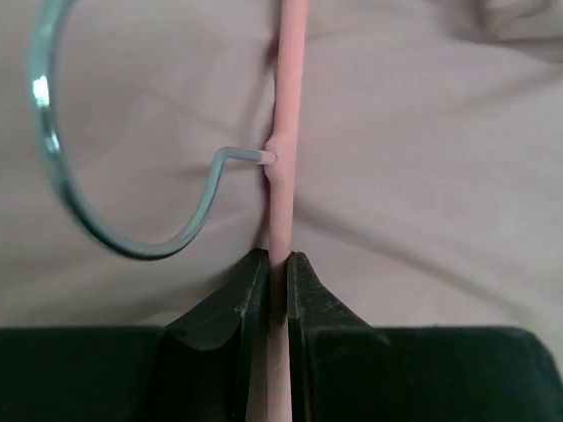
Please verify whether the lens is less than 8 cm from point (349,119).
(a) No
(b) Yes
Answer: a
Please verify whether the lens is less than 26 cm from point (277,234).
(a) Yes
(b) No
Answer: a
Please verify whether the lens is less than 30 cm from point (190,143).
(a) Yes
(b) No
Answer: a
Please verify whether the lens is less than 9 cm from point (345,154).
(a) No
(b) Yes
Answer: a
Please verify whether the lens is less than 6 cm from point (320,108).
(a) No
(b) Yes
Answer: a
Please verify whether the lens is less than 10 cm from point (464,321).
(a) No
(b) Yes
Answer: a
